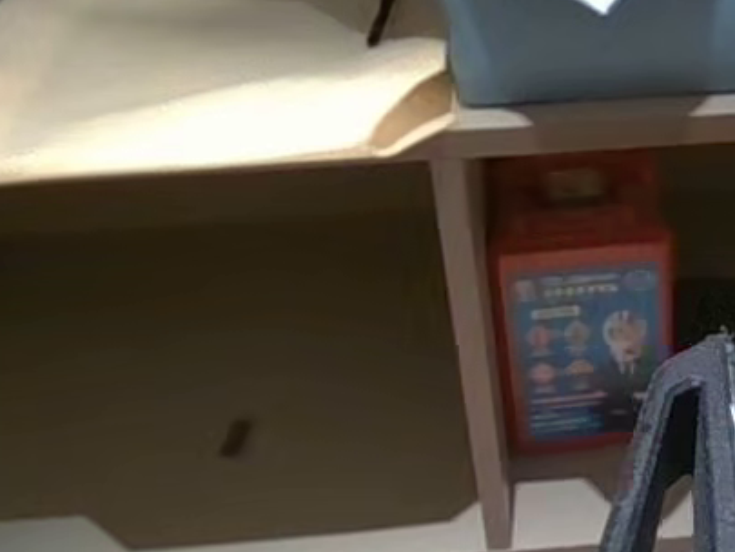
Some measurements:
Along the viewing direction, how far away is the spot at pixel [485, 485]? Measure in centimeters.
Around 85.1 centimeters
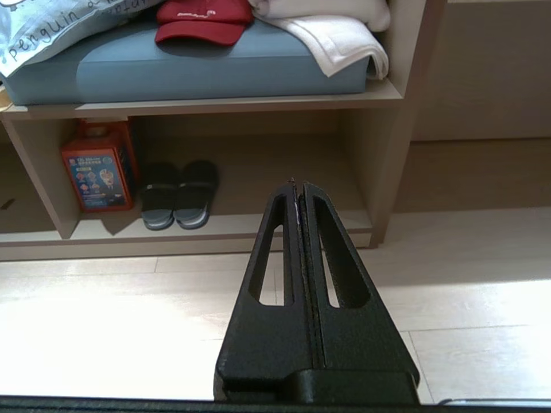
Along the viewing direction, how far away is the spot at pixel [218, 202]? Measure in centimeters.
Around 104.9 centimeters
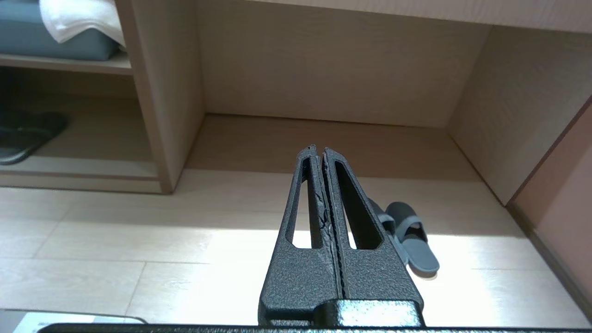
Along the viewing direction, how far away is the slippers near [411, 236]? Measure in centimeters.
Around 92.1 centimeters
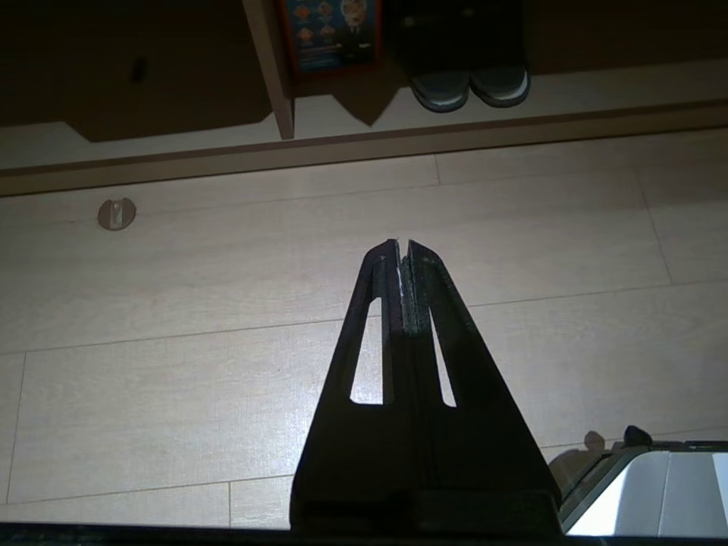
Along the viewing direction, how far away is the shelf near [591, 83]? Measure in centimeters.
Around 73.4 centimeters
